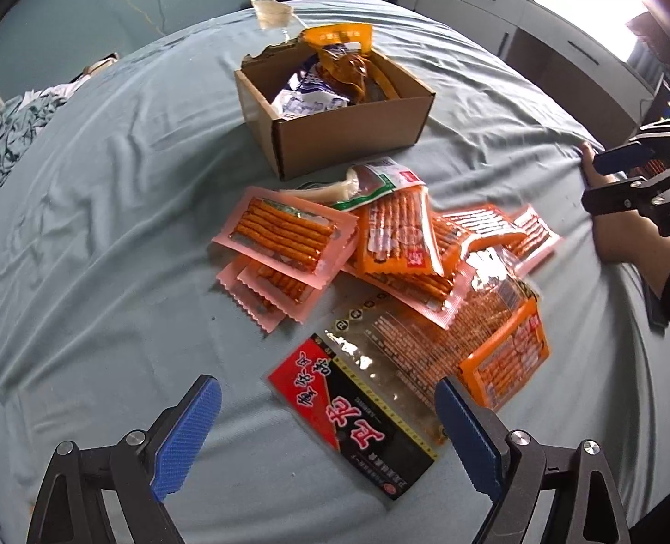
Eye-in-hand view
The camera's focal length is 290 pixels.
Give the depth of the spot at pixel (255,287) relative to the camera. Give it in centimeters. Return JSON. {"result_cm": 22.1}
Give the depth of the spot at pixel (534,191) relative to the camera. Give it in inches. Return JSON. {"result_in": 11.8}
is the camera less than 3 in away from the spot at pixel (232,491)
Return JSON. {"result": false}
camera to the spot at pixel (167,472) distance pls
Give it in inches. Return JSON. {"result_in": 2.2}
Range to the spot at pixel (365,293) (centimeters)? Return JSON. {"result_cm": 22.7}
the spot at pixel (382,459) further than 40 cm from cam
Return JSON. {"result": false}
